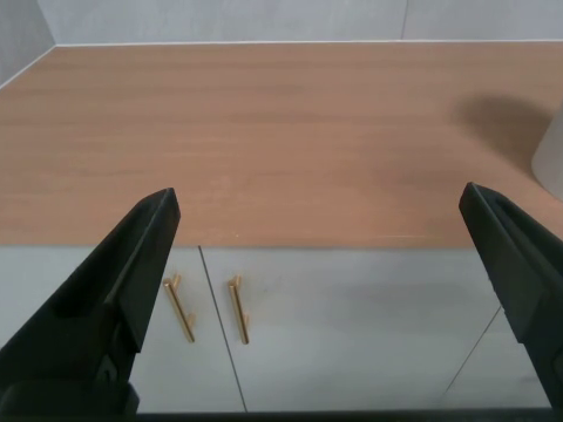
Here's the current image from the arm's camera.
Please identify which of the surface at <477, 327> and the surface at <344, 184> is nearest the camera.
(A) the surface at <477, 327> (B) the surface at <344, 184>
B
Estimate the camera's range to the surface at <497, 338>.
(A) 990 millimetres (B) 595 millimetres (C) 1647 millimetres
B
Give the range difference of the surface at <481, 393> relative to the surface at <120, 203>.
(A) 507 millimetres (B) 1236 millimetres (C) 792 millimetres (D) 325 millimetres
D
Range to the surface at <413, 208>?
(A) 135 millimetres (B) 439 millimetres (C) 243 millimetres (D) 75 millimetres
B
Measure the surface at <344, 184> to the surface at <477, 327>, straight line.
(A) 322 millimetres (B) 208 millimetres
A
